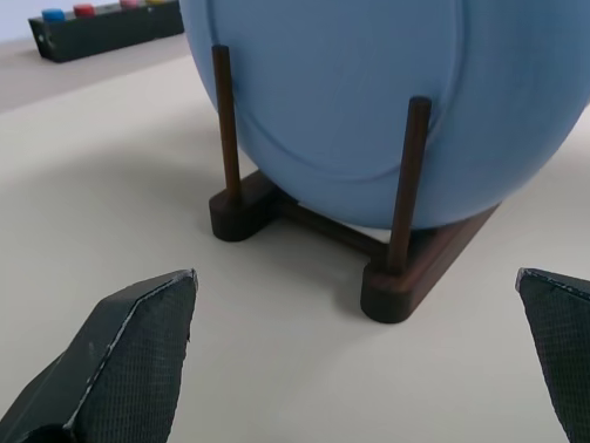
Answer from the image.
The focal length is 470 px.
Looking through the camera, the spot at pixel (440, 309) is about 0.212 m away.
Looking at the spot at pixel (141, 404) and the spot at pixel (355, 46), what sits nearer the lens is the spot at pixel (141, 404).
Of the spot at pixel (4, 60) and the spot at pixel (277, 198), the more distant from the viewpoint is the spot at pixel (4, 60).
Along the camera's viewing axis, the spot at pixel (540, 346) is 0.091 m out.
